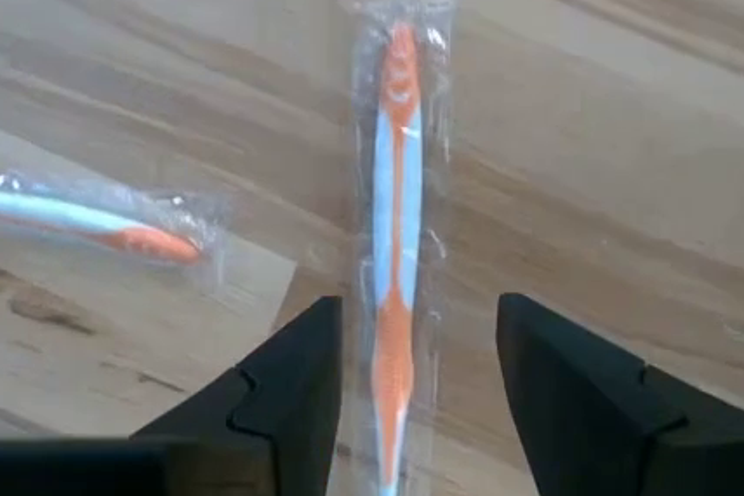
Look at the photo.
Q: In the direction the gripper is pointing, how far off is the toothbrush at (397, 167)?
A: 6.5cm
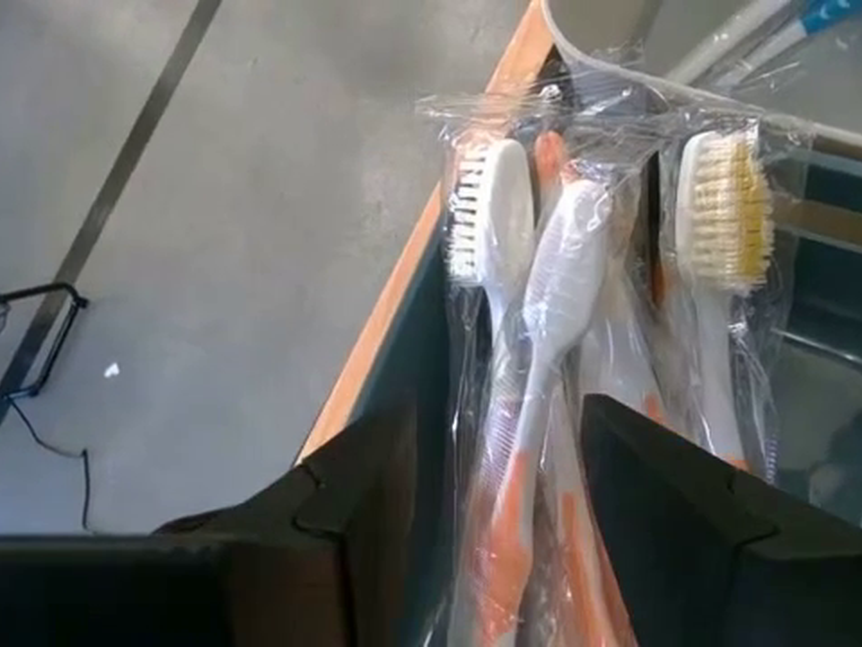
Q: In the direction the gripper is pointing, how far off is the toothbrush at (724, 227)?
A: 1.0cm
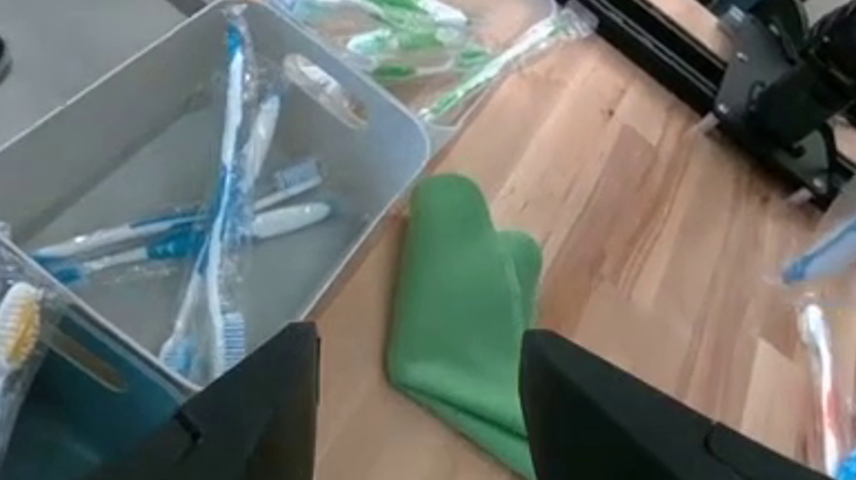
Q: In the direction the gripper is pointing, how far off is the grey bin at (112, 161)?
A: 26.1cm
